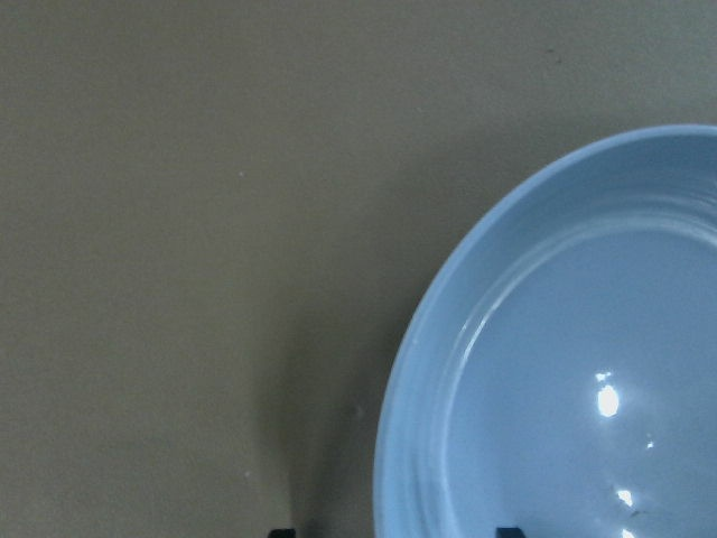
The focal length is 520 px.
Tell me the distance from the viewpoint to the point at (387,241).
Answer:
About 16.1 centimetres from the camera.
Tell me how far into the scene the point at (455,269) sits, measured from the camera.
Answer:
The point at (455,269) sits about 15.4 centimetres away.
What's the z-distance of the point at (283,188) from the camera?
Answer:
That's 15.5 centimetres.
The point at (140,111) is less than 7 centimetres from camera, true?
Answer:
No
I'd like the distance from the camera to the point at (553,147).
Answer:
About 17.2 centimetres.
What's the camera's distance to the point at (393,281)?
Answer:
Close to 16.2 centimetres.
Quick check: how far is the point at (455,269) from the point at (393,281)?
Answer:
Straight line: 2.0 centimetres.
